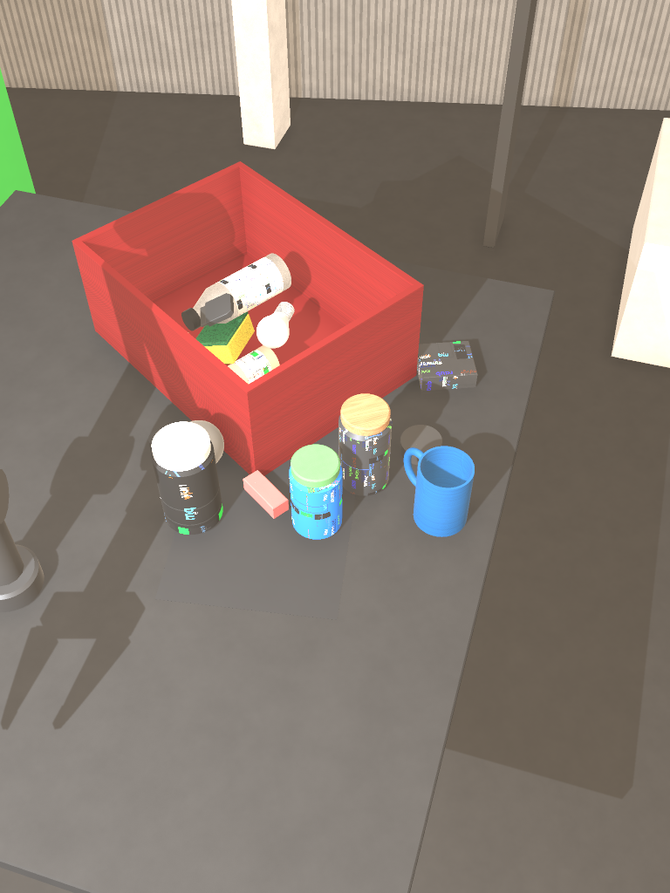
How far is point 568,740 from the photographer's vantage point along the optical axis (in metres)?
1.877

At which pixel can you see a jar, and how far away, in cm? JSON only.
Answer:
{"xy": [365, 444], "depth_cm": 117.2}

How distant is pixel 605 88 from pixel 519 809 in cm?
259.5

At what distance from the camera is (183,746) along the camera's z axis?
1033mm

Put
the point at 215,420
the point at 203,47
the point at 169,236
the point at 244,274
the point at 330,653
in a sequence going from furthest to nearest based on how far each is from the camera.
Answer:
1. the point at 203,47
2. the point at 169,236
3. the point at 244,274
4. the point at 215,420
5. the point at 330,653

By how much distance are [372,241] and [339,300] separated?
5.088ft

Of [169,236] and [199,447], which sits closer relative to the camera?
[199,447]

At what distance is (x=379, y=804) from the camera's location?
0.991m

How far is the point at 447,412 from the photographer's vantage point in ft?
4.447

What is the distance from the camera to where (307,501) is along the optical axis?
1.148 m

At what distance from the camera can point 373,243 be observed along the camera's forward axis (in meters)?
2.924

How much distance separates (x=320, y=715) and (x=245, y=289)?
2.003 ft

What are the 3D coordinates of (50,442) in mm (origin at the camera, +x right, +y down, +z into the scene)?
(-395, -5, 1322)

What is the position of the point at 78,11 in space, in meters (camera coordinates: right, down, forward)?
(-0.895, -1.514, 3.320)

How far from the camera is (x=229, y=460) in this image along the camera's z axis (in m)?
1.299

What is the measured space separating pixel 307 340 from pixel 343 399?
0.183 metres

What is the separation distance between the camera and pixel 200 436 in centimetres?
113.8

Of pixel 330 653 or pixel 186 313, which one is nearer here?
pixel 330 653
